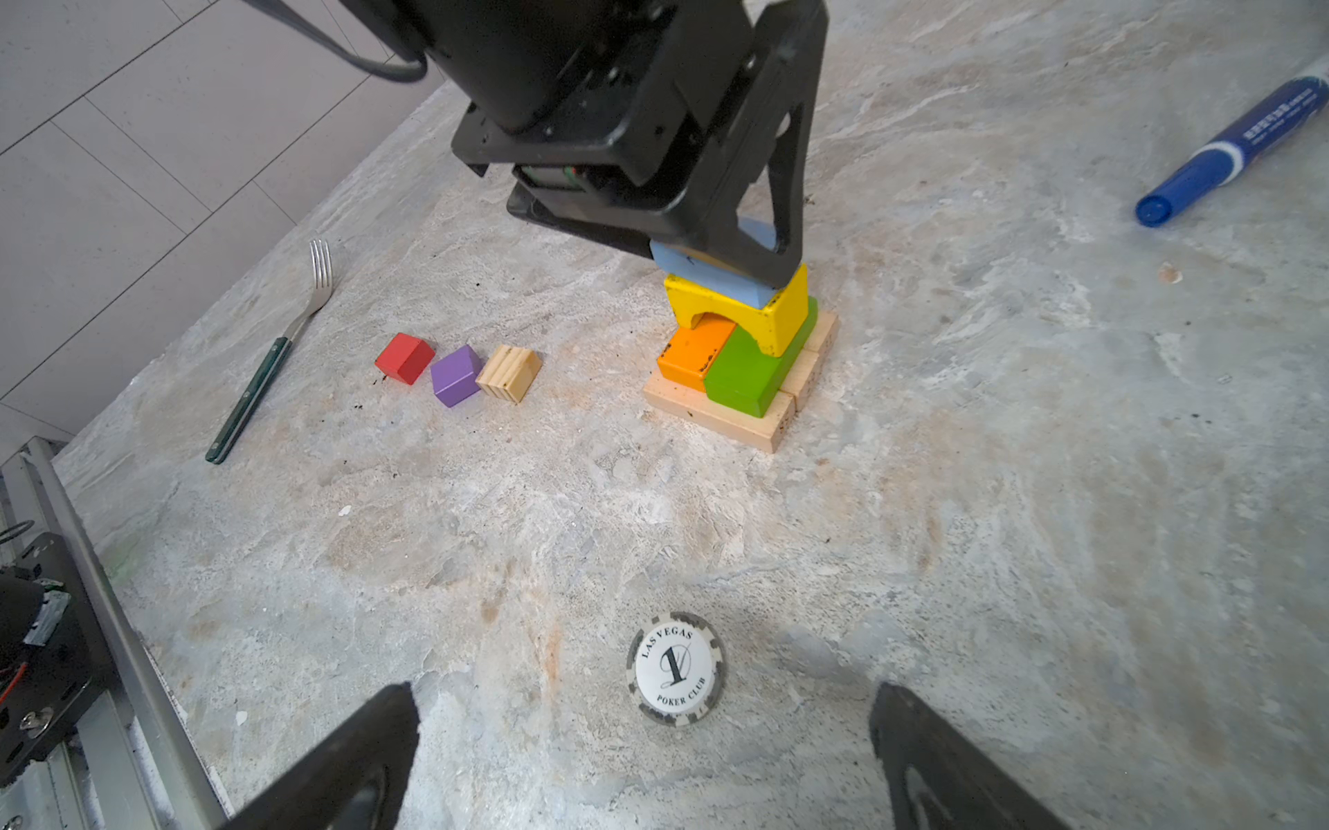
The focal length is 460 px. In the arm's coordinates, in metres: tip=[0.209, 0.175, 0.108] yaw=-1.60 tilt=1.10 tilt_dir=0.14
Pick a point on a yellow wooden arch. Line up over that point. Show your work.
Yellow wooden arch: pixel (781, 317)
Where the gripper would land: (718, 749)
Gap right in the image: about 0.052 m
Gap up in the image: about 0.142 m
Image right, in the arm's axes = (cos(yaw), sin(yaw)) = (cos(-1.60), sin(-1.60)) = (-0.029, -1.000)
Image up, in the arm's axes = (-sin(yaw), cos(yaw)) = (1.000, -0.029)
Move = gap right * image right + gap up * image up = 0.052 * (-0.029, -1.000) + 0.142 * (1.000, -0.029) = (0.140, -0.056) m
New position = tip + move = (0.209, 0.175) + (0.140, -0.056) = (0.349, 0.119) m
Distance to move = sqrt(0.140^2 + (-0.056)^2) = 0.151 m
Already lined up (within 0.02 m)? 0.151 >= 0.02, so no
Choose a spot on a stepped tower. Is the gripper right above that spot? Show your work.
Stepped tower: pixel (745, 374)
Where the gripper would land: (718, 749)
Gap right in the image: about 0.033 m
Gap up in the image: about 0.135 m
Image right, in the arm's axes = (cos(yaw), sin(yaw)) = (cos(-1.60), sin(-1.60)) = (-0.029, -1.000)
Image up, in the arm's axes = (-sin(yaw), cos(yaw)) = (1.000, -0.029)
Move = gap right * image right + gap up * image up = 0.033 * (-0.029, -1.000) + 0.135 * (1.000, -0.029) = (0.134, -0.037) m
New position = tip + move = (0.209, 0.175) + (0.134, -0.037) = (0.343, 0.138) m
Distance to move = sqrt(0.134^2 + (-0.037)^2) = 0.139 m
Lined up (within 0.02 m)? 0.139 >= 0.02, so no
